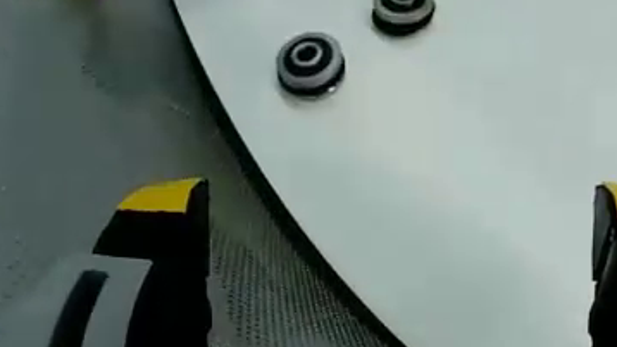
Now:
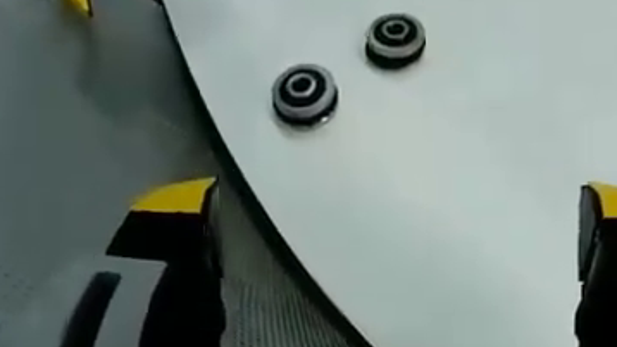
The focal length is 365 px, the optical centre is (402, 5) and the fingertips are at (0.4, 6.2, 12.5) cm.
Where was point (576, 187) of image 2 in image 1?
[590, 186]
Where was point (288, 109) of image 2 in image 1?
[293, 79]
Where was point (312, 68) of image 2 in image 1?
[319, 36]
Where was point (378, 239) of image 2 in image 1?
[388, 213]
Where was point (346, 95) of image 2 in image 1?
[353, 64]
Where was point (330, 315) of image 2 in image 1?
[340, 292]
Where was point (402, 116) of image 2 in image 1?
[409, 86]
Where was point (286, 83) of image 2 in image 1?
[292, 52]
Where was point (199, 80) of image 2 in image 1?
[201, 54]
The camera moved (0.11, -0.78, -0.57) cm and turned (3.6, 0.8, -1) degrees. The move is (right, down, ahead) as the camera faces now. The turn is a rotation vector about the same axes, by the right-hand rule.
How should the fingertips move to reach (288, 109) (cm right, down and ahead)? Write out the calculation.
In image 1: (293, 79)
Lens distortion: small
Without the rotation = (293, 79) rotated by (-3.6, -0.8, 1) degrees = (284, 102)
Shift in y = 102 − 109 = -7 px, too small to triangulate
Estimated depth ≈ 21.5 cm
Right of the camera ≈ -7.2 cm
Down from the camera ≈ 6.6 cm
Offset = (right, down, depth) − fingertips = (-7.2, 6.6, 21.5) − (0.4, 6.2, 12.5) = (-7.6, 0.4, 9.0) cm
Would closing now pinch that exact spot? no
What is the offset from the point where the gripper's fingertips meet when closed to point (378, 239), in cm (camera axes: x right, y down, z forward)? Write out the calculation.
In image 1: (388, 213)
Lens distortion: too large to triangulate
Estimated depth ≈ 16.6 cm
Right of the camera ≈ -1.3 cm
Down from the camera ≈ 12.5 cm
Offset = (right, down, depth) − fingertips = (-1.3, 12.5, 16.6) − (0.4, 6.2, 12.5) = (-1.7, 6.3, 4.1) cm
Would closing now pinch that exact spot? no
